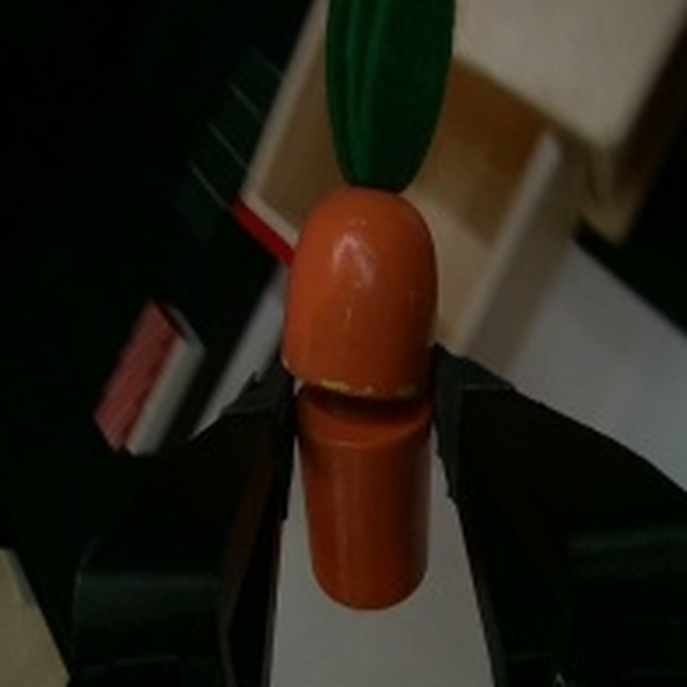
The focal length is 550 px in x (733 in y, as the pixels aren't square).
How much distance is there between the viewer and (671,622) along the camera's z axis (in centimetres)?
7.3

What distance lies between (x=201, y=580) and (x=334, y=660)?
25.5 centimetres

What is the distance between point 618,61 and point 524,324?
110mm

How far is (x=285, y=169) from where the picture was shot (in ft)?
0.825

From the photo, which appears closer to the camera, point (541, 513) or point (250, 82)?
point (541, 513)

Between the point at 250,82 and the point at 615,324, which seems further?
the point at 250,82

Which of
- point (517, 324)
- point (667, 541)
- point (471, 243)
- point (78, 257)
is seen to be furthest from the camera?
point (78, 257)

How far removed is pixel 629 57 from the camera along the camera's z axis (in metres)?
0.163

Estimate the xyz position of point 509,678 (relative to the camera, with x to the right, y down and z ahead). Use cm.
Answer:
(3.0, 4.6, 10.2)

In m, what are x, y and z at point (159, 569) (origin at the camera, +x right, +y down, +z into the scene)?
(-0.024, 0.022, 0.072)

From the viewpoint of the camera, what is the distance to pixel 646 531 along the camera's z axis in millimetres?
74

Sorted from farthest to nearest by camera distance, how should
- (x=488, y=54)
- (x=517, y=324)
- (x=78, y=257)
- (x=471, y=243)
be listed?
(x=78, y=257), (x=471, y=243), (x=517, y=324), (x=488, y=54)

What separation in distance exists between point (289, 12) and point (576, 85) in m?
0.241

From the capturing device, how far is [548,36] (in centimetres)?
17.4

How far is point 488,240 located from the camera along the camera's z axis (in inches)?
11.05

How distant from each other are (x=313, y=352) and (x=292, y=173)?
0.152 meters

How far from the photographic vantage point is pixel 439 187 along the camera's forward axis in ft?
0.967

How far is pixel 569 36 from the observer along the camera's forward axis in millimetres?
171

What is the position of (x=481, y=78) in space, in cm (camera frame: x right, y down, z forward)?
(4.8, -6.9, 18.9)

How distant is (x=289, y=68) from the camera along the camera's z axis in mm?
353

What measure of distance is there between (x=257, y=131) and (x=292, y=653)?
22.6cm

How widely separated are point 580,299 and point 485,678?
0.142 m

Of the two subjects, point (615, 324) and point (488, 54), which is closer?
point (488, 54)
